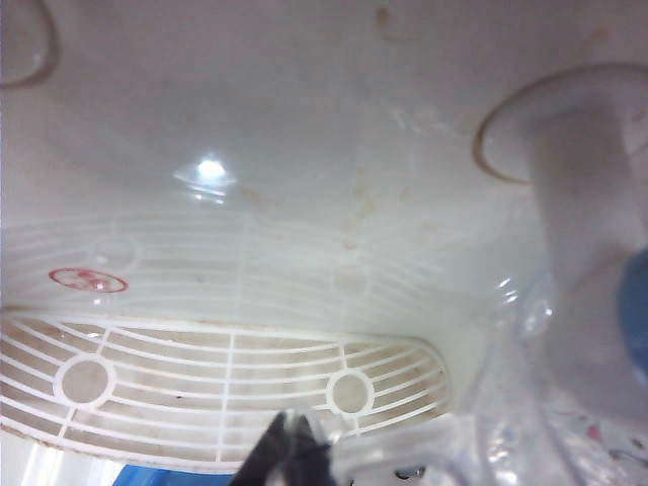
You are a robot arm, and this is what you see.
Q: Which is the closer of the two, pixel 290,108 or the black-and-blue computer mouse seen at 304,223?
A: No black-and-blue computer mouse in view.
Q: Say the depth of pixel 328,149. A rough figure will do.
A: 9 centimetres.
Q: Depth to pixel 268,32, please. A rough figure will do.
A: 7 centimetres.
